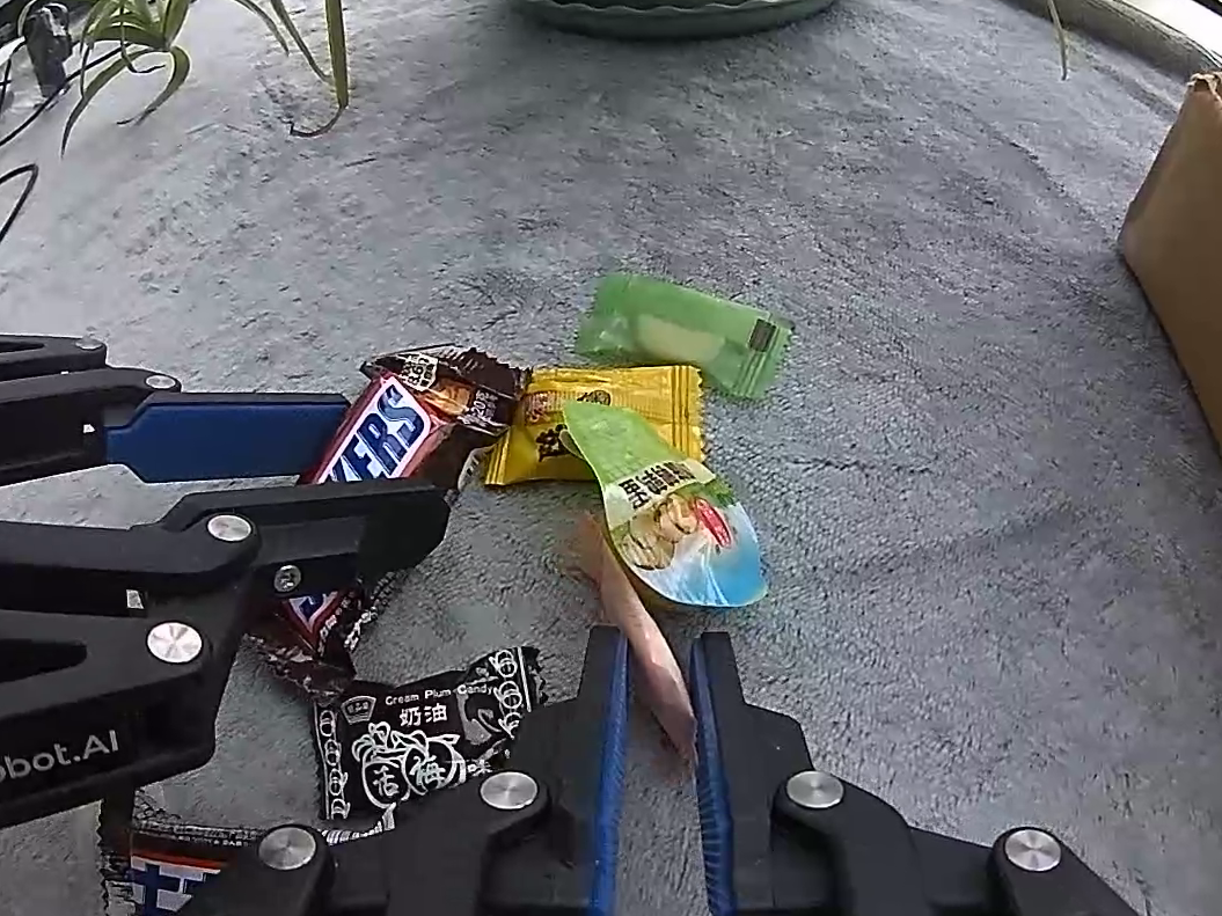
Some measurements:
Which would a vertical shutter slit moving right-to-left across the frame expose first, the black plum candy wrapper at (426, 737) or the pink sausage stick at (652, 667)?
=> the pink sausage stick
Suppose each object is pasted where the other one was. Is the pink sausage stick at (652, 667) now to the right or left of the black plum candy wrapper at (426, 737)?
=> left
